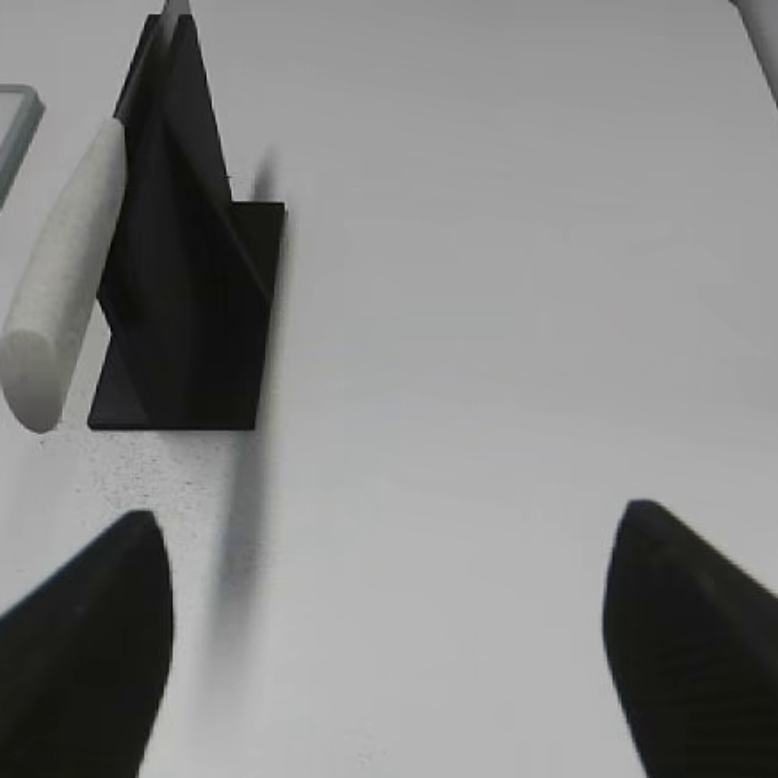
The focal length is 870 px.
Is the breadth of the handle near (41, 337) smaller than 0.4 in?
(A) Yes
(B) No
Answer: B
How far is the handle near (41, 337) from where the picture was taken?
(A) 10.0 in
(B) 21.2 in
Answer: A
